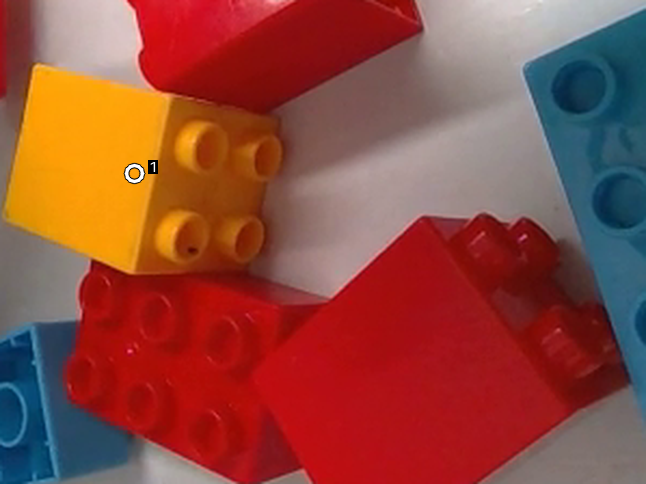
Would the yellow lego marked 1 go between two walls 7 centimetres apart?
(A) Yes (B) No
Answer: (A)
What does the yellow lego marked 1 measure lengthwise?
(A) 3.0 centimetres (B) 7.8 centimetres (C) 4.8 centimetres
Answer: (C)
